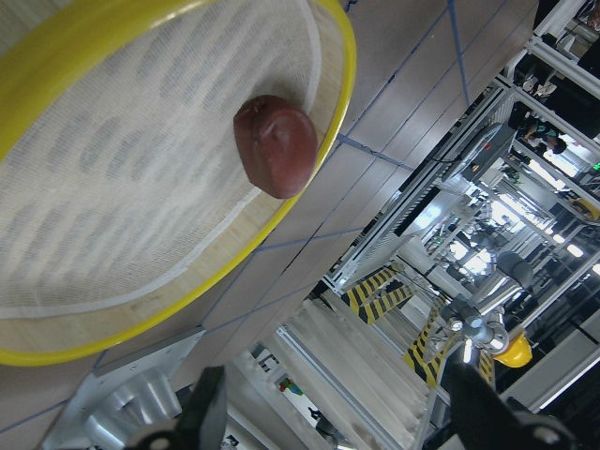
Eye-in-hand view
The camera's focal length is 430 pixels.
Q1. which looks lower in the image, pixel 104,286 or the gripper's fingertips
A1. the gripper's fingertips

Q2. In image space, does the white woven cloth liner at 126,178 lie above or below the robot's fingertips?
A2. above

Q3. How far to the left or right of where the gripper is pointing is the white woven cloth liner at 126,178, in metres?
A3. 0.101 metres to the left

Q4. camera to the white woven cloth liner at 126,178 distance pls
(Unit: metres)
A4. 0.217 metres

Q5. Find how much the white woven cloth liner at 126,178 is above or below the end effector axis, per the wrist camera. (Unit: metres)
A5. 0.075 metres up

